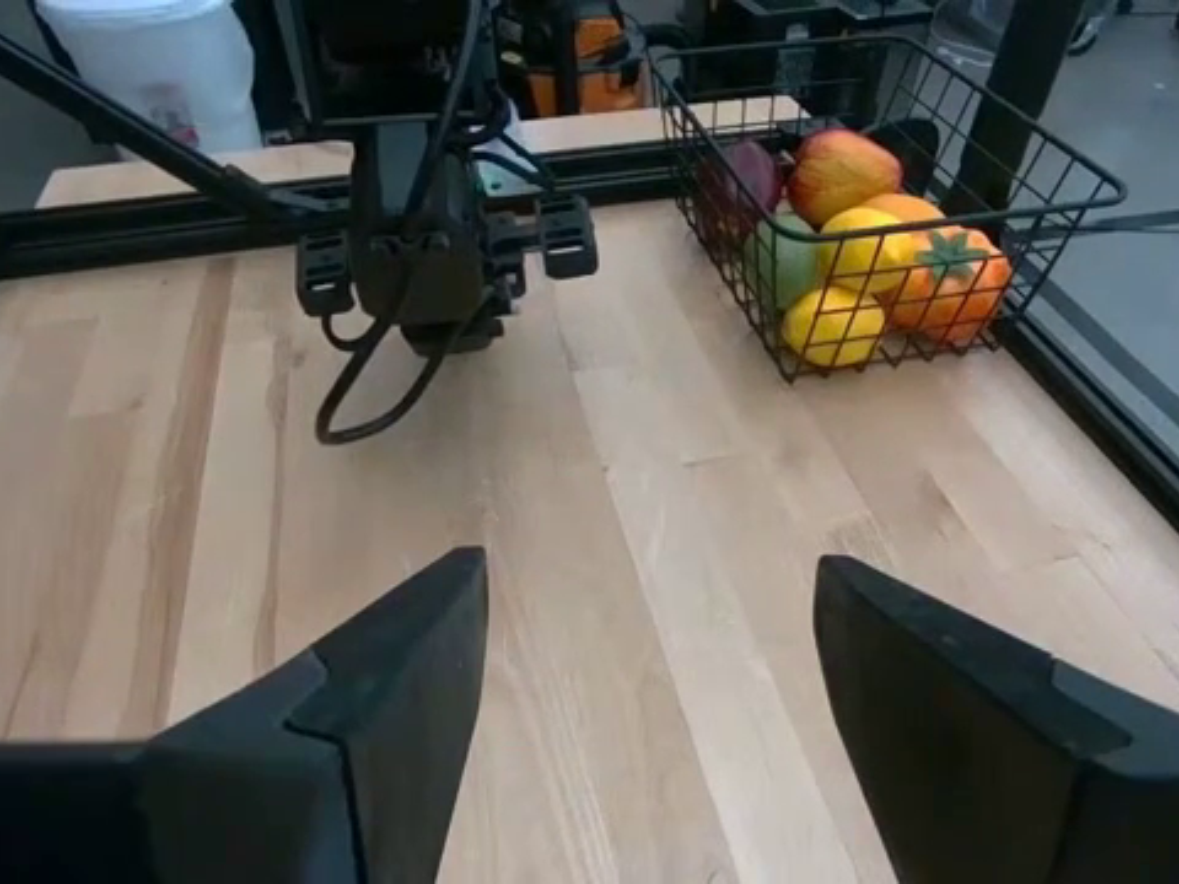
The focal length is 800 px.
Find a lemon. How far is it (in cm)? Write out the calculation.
Location: (833, 322)
Edges: (786, 312), (875, 341)
Span in pixels = √((875 - 786)² + (341 - 312)²) = 94 px
True span ≈ 5.9 cm
Depth = focal length × true span / span in pixels = 800 × 5.9 / 94 = 50.2 cm
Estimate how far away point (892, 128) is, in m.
0.691
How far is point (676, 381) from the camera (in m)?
0.531
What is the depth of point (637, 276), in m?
0.620
